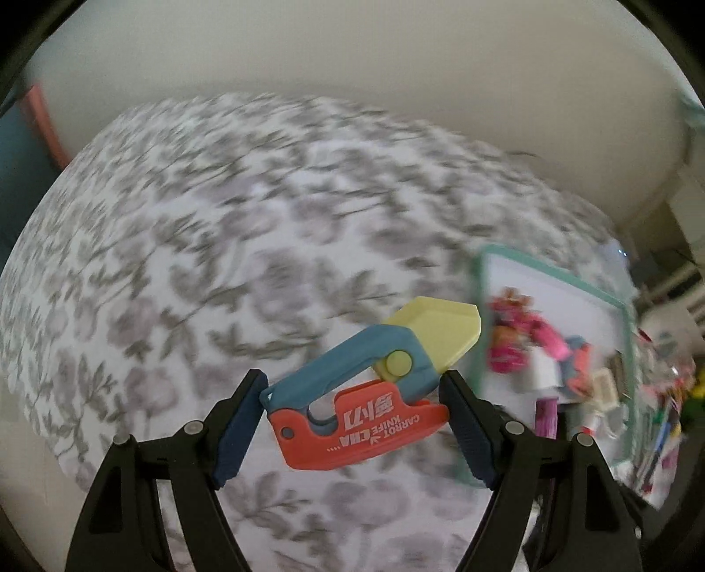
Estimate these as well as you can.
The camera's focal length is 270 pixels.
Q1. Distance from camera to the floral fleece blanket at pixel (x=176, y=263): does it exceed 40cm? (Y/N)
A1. N

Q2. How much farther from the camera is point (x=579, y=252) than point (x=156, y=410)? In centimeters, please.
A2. About 13.6cm.

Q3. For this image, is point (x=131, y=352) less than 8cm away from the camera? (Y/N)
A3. N

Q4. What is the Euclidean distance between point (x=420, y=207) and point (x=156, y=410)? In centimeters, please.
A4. They're about 35.1cm apart.

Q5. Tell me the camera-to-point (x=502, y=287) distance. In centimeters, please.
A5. The camera is 26.7cm from point (x=502, y=287).

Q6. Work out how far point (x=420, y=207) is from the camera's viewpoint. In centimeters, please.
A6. That's 30.1cm.

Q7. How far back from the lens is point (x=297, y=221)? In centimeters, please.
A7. 27.6cm.

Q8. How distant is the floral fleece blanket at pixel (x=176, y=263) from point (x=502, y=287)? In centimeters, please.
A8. 35.3cm or so.

